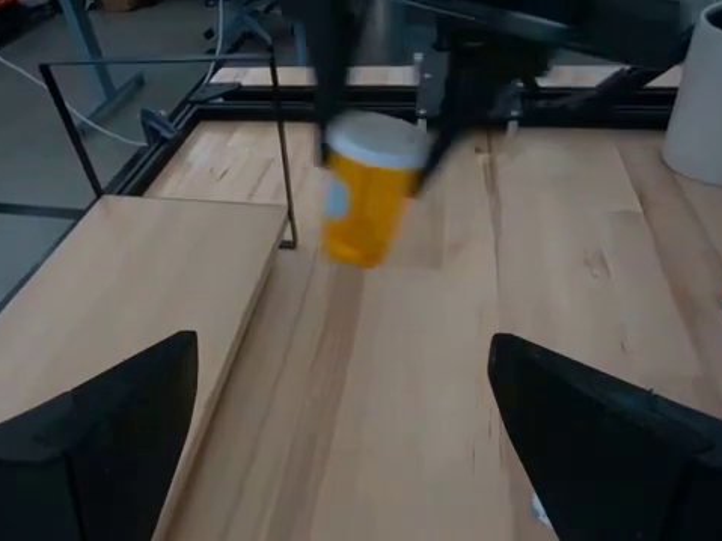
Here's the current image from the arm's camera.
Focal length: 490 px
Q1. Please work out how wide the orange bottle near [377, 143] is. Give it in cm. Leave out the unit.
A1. 3.8

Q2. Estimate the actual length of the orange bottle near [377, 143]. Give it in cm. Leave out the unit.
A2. 7.6

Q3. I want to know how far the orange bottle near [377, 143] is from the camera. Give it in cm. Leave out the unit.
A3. 21.9

